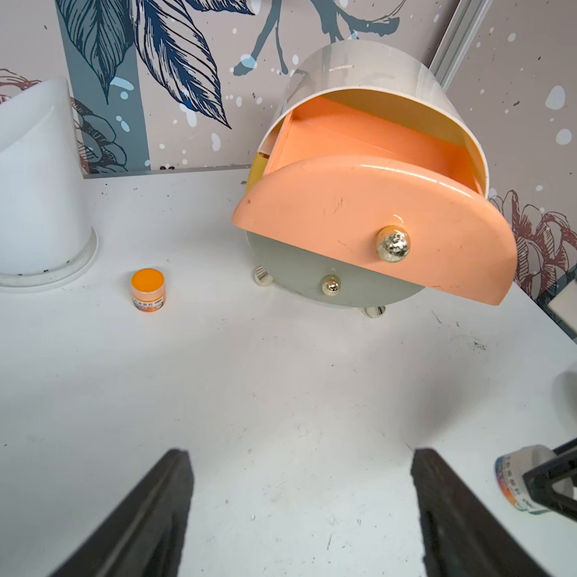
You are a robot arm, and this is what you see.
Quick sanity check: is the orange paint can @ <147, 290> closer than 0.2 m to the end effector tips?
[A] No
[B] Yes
A
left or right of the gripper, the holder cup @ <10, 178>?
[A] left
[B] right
A
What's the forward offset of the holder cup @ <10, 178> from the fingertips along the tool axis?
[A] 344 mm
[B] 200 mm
B
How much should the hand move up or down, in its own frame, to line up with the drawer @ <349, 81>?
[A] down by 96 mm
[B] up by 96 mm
B
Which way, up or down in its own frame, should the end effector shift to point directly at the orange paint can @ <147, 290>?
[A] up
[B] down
B
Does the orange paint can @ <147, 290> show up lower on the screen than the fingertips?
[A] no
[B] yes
A
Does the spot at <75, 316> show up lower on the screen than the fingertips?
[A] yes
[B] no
B
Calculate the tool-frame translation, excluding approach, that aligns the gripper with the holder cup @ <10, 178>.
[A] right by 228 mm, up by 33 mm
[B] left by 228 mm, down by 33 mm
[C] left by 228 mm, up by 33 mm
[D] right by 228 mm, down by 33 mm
C
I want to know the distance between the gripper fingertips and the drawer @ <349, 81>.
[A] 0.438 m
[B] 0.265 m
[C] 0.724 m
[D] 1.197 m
B
